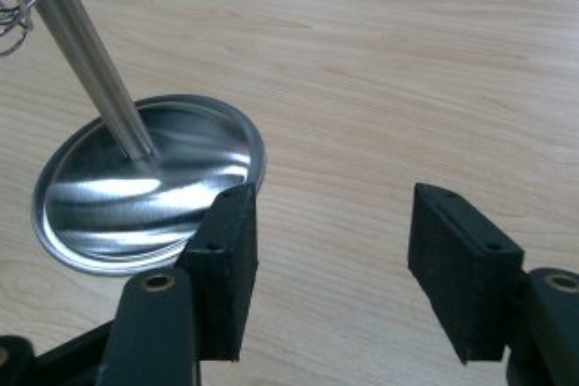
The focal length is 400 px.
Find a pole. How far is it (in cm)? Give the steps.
Position in the image: (91, 64)
Edge pixels: (79, 77), (111, 60)
Apparent span = √((111 − 79)² + (77 − 60)²) = 36 px
Physical span ≈ 1.7 cm
Depth = focal length × physical span ÷ apparent span = 400 × 1.7 ÷ 36 = 18.9 cm
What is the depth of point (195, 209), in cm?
22.8
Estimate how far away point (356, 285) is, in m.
0.20
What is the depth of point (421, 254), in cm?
9.4
